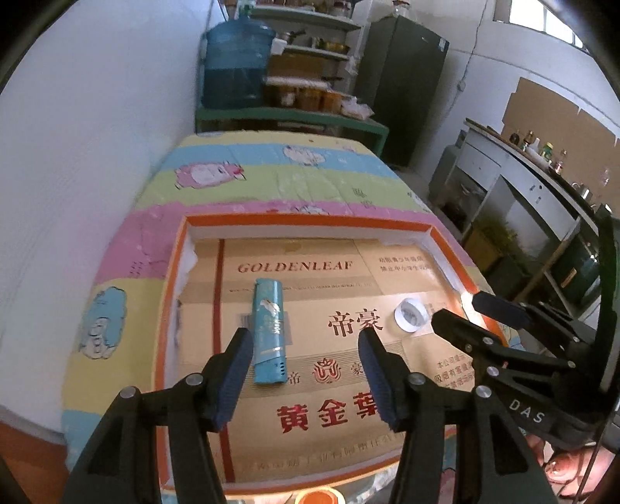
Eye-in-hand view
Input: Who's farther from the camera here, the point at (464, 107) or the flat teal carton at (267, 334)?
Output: the point at (464, 107)
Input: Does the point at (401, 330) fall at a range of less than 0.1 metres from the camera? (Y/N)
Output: N
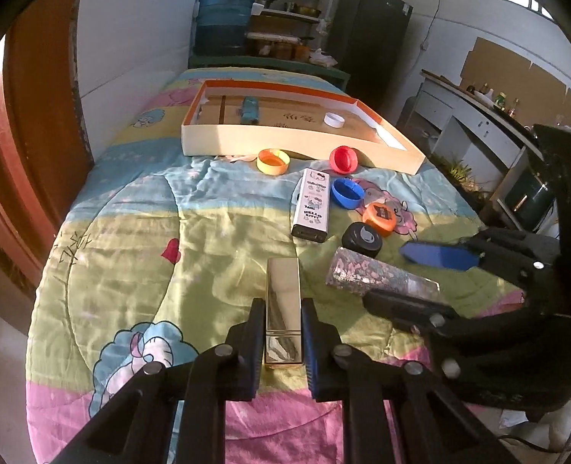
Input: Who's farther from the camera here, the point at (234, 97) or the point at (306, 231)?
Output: the point at (234, 97)
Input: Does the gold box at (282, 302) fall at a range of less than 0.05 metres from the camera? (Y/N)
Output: N
